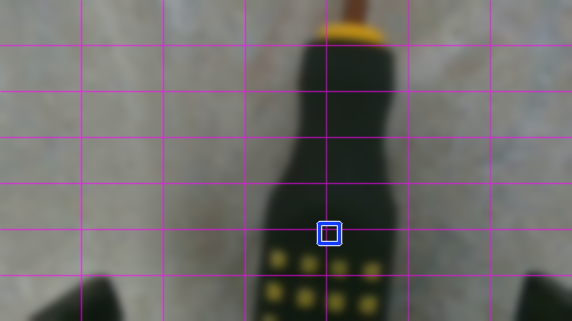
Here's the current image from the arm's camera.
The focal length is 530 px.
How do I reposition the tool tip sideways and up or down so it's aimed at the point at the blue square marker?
0.2cm to the right, 1.5cm up

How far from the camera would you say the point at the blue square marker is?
About 8.9cm

